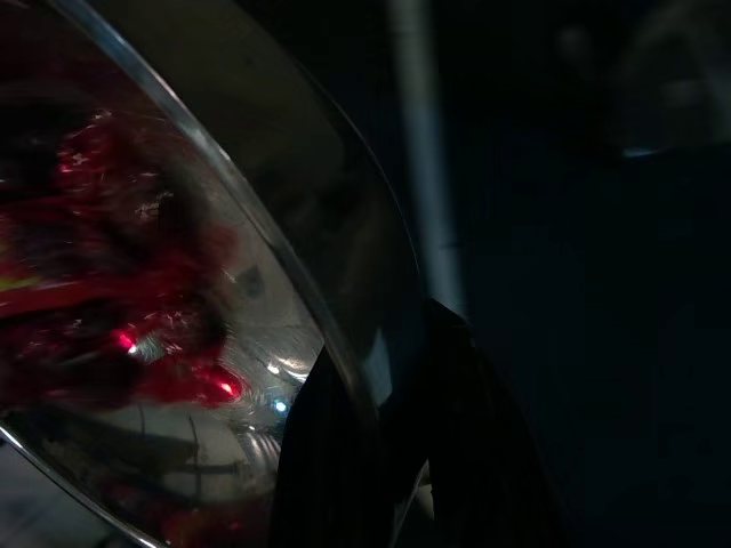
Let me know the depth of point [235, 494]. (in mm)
That's 177mm.
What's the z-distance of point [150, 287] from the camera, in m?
0.15m.
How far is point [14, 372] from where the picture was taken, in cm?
Depth: 17cm.
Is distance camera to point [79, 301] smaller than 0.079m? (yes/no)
no
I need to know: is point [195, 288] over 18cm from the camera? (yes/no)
no
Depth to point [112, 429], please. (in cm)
The camera is 20cm from point [112, 429].
